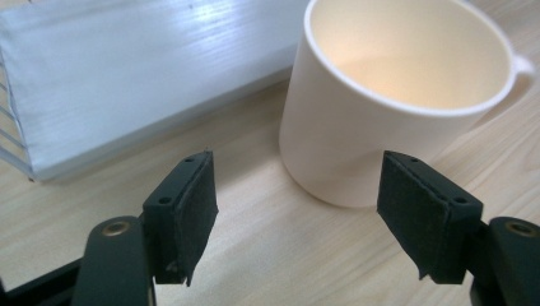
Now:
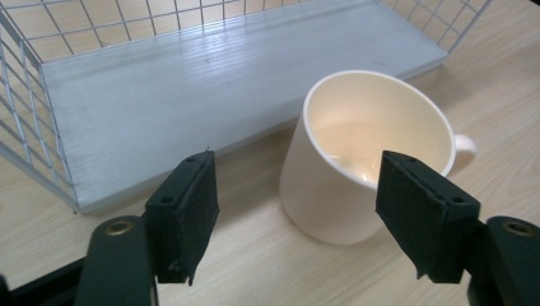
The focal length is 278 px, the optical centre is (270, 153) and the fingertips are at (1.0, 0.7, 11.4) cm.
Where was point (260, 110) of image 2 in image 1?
[255, 57]
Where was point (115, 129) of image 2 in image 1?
[79, 83]
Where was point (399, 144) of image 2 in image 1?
[433, 81]
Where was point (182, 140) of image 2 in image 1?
[161, 93]
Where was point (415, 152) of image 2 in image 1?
[451, 90]
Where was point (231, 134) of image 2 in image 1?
[220, 84]
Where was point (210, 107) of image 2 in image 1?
[194, 56]
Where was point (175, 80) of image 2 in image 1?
[152, 28]
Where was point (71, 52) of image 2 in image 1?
[29, 1]
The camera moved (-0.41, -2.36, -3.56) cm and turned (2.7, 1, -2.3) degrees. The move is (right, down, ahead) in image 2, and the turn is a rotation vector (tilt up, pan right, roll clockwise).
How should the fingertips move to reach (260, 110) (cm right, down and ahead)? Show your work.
Match in image 1: (255, 57)
Lens distortion: small
With the camera's turn undone = (255, 57) rotated by (-2.7, -1, 2.3) degrees = (254, 71)
Shift in y = 71 - 110 = -39 px
Pixels from centre = 71 - 153 = -82 px
Depth = (focal length · move down - pixels from centre · move ahead) / shift = (278 · (-2.36) - (-82) · (-3.56)) / (-39) = (-656.08 - 291.92) / (-39) = -948 / (-39) = 24.3 cm
Right of the camera = (x - centre x) · depth / focal length = (260 - 270) · 24.3 / 278 = -0.9 cm
Down from the camera = (y - centre y) · depth / focal length = (110 - 153) · 24.3 / 278 = -3.8 cm
Offset = (right, down, depth) - fingertips = (-0.9, -3.8, 24.3) - (1.0, 0.7, 11.4) = (-1.9, -4.5, 12.9) cm
Between the fingers? no
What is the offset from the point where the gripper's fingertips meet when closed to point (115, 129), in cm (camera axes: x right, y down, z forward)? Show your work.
Match in image 1: (79, 83)
Lens distortion: small
With the camera's turn undone = (79, 83) rotated by (-2.7, -1, 2.3) degrees = (77, 88)
Shift in y = 88 - 129 = -41 px
Pixels from centre = 88 - 153 = -65 px
Depth = (focal length · move down - pixels from centre · move ahead) / shift = (278 · (-2.36) - (-65) · (-3.56)) / (-41) = (-656.08 - 231.4) / (-41) = -887.48 / (-41) = 21.6 cm
Right of the camera ≈ -12.2 cm
Down from the camera ≈ -1.9 cm
Offset = (right, down, depth) - fingertips = (-12.2, -1.9, 21.6) - (1.0, 0.7, 11.4) = (-13.2, -2.6, 10.2) cm
Between the fingers? no
